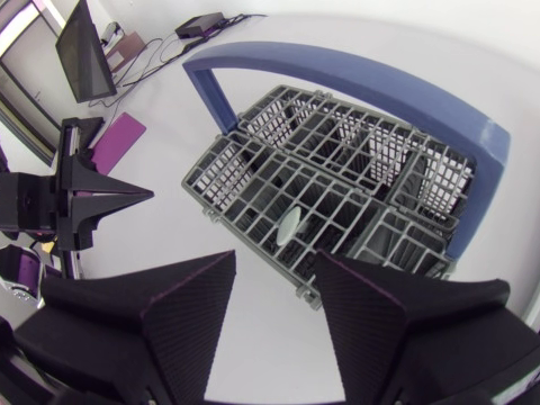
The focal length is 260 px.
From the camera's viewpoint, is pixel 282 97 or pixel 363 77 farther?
pixel 282 97

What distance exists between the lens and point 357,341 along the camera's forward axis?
7.8 centimetres

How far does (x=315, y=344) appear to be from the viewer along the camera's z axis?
0.227m

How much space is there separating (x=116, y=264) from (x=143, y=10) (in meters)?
1.718

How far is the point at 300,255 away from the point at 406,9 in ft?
2.055

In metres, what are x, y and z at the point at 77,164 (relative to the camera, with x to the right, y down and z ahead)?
(-0.166, -0.030, 0.172)

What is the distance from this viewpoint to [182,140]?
0.476 meters

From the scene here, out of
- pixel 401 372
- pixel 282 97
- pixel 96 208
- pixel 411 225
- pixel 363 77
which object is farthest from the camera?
pixel 282 97

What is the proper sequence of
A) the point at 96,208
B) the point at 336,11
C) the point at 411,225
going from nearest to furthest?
1. the point at 411,225
2. the point at 96,208
3. the point at 336,11

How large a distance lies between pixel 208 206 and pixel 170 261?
0.187 m

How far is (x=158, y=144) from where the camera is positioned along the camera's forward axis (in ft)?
1.662

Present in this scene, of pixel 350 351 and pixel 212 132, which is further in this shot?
pixel 212 132

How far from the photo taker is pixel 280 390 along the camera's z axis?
0.212 meters

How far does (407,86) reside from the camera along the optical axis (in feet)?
0.231

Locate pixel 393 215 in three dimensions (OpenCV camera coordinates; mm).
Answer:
(76, 9, 146)

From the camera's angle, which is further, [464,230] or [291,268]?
[291,268]

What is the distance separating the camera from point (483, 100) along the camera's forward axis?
0.280m

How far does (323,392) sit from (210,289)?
205mm

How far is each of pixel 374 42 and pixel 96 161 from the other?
30.41 inches

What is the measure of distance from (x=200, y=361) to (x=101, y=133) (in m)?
0.874

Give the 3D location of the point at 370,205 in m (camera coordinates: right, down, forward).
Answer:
(0.063, 0.002, 0.153)

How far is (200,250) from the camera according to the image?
333mm

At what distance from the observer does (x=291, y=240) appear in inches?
6.37
